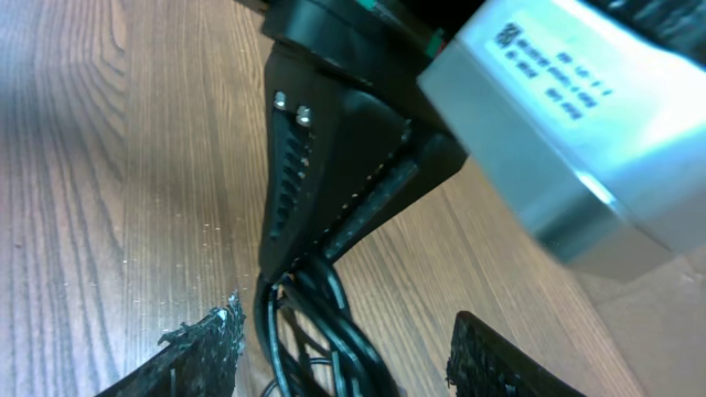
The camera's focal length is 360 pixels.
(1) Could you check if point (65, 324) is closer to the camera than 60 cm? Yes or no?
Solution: Yes.
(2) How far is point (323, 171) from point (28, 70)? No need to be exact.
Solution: 43 cm.
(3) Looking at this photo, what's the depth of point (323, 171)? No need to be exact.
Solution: 10 cm.
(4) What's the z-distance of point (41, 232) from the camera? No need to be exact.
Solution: 29 cm.
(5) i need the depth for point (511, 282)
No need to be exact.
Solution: 45 cm.
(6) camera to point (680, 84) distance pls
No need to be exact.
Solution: 4 cm.
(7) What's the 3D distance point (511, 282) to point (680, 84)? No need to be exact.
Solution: 45 cm.
